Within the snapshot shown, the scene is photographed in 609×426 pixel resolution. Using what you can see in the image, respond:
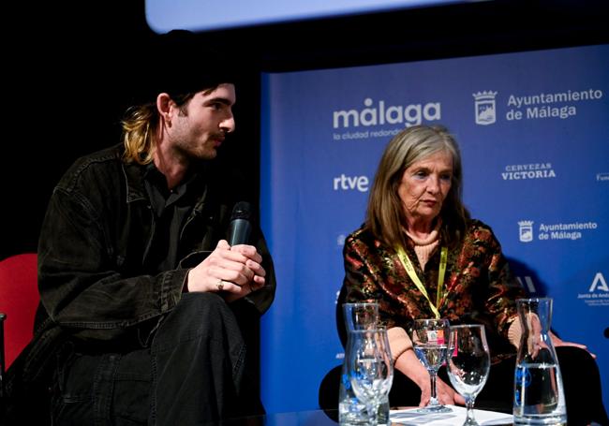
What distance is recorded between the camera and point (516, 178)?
3.23m

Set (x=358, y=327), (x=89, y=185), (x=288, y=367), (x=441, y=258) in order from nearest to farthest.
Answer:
(x=358, y=327)
(x=89, y=185)
(x=441, y=258)
(x=288, y=367)

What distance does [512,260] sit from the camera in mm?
3221

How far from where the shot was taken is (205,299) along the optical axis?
1766mm

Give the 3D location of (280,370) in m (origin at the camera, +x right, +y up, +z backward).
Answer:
(-0.11, -0.70, -3.39)

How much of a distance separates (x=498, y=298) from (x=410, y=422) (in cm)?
129

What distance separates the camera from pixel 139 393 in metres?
1.88

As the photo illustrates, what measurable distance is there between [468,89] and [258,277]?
1697 mm

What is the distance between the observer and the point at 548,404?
1291 mm

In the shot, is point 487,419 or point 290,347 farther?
point 290,347

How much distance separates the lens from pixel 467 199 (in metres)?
3.29

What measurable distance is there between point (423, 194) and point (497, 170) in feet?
2.10

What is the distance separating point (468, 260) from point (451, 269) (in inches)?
2.8

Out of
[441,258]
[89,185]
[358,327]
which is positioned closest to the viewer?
[358,327]

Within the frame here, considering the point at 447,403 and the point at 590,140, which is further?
the point at 590,140

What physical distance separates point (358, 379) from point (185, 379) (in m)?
0.52

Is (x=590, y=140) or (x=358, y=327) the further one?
(x=590, y=140)

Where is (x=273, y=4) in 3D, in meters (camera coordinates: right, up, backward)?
(-0.14, 0.93, -3.38)

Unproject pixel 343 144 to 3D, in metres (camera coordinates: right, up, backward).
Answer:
(0.18, 0.31, -3.45)

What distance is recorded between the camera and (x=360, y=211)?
11.2 ft

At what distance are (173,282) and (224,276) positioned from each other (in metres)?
0.14

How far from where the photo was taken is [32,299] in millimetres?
2373

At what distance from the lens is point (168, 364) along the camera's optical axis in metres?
1.71
